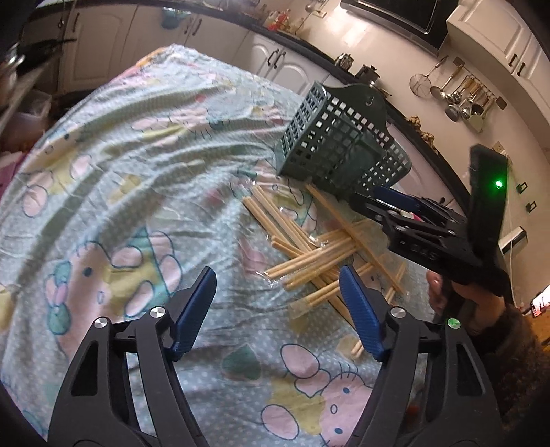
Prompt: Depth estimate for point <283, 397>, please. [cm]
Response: about 11.4 cm

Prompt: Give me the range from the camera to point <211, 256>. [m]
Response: about 0.156 m

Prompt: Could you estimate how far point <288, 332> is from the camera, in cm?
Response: about 14.9 cm

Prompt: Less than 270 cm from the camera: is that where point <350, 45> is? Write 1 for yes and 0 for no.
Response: 1

